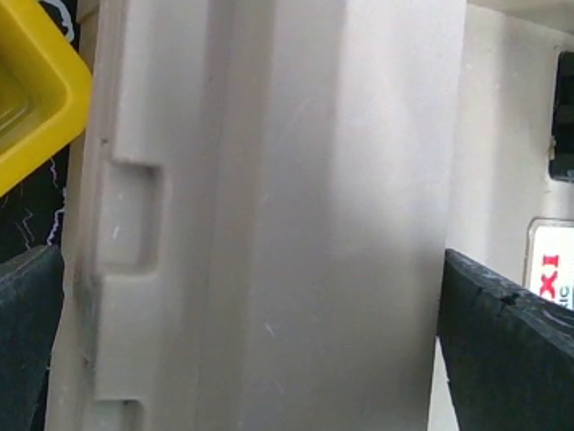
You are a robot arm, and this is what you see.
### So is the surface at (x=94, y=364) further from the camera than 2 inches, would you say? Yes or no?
yes

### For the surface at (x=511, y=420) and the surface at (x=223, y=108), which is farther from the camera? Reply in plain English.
The more distant is the surface at (x=223, y=108).

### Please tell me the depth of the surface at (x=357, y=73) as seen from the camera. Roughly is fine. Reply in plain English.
Close to 4 inches.

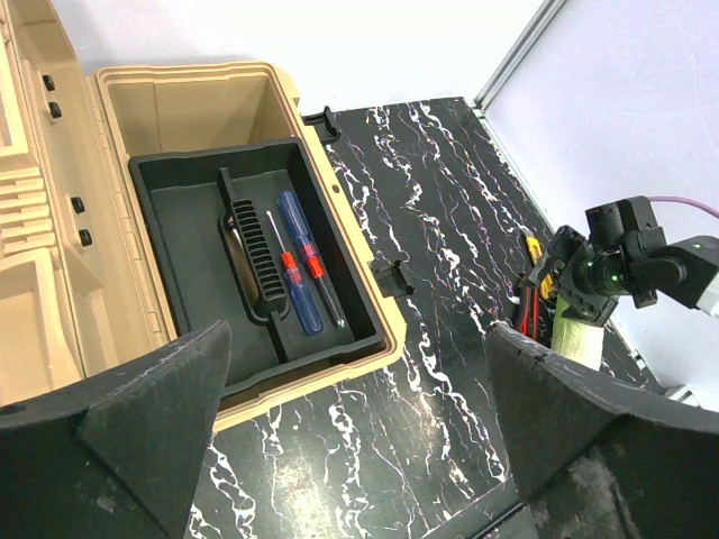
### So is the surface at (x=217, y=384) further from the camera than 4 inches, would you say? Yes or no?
yes

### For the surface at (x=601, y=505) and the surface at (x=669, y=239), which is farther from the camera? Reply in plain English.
The more distant is the surface at (x=669, y=239).

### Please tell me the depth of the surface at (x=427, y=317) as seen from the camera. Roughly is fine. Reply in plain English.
Close to 28 inches.

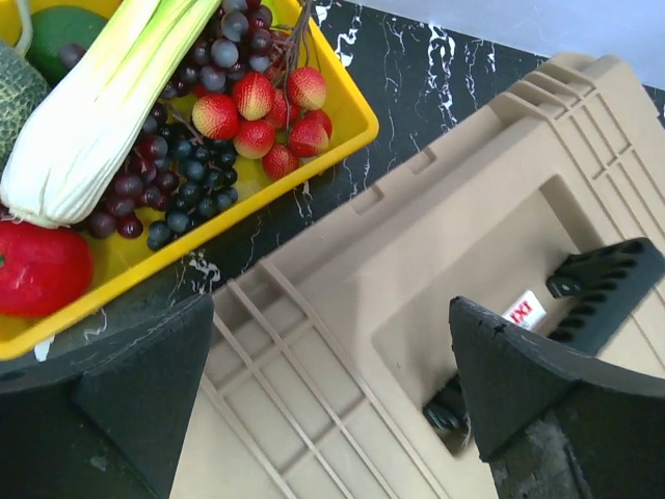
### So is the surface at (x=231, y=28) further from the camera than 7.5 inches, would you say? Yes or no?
yes

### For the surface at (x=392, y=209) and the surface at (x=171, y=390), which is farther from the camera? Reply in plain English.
The more distant is the surface at (x=392, y=209).

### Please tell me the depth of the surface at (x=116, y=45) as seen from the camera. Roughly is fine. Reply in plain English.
Close to 11 inches.

